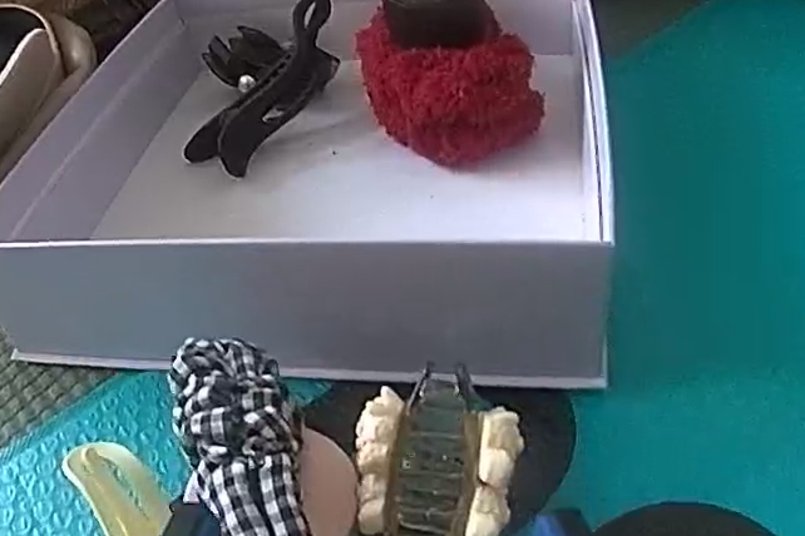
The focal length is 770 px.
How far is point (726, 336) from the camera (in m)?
0.252
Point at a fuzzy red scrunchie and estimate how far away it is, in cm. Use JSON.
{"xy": [459, 107], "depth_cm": 29.8}
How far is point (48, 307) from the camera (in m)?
0.261
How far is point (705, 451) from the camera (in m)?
0.224
